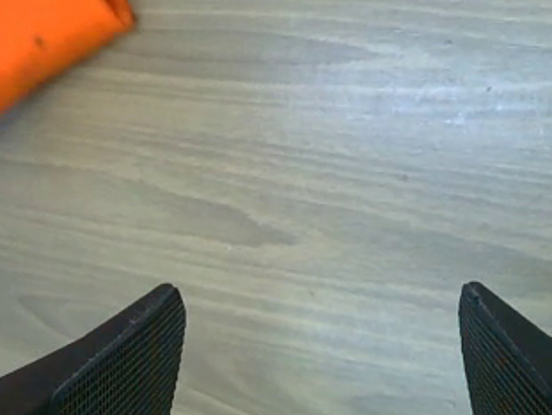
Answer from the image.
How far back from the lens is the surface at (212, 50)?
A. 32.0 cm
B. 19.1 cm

A.

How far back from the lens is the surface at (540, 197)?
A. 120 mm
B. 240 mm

B.

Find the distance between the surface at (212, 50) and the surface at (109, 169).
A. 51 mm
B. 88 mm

B.

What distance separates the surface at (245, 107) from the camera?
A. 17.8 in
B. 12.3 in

B.

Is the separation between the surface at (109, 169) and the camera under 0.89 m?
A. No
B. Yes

B.

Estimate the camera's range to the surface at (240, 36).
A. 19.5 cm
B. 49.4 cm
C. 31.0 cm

C.

